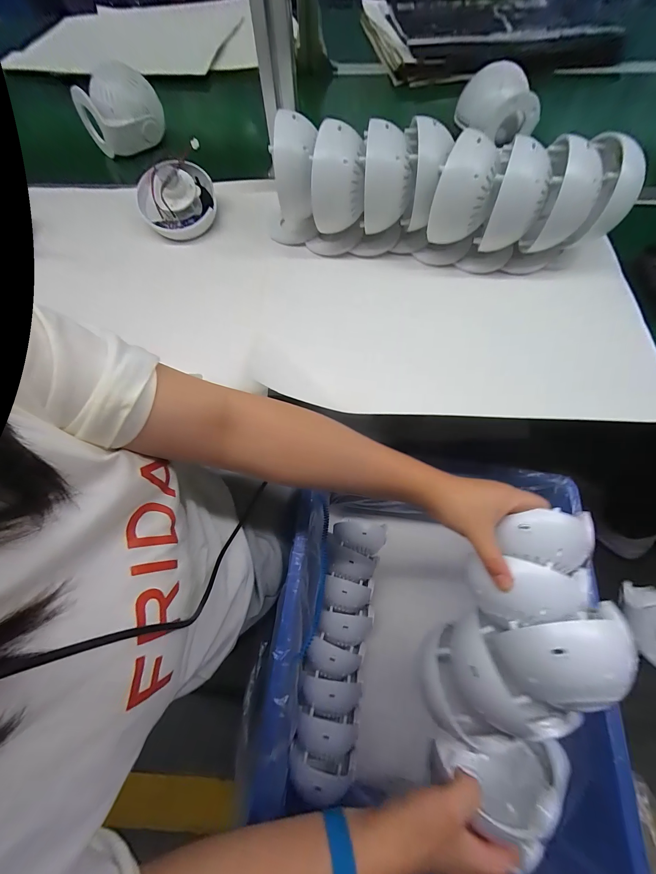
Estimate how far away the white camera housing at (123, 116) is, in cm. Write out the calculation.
Edge pixels: (98, 65), (146, 151)
Physical span ~ 17.3 cm
Span in pixels = sqrt((146 - 98)**2 + (151 - 65)**2) = 98 px
Focal length ~ 320 px
Depth = focal length * physical span / span in pixels = 320 * 17.3 / 98 = 56.5 cm
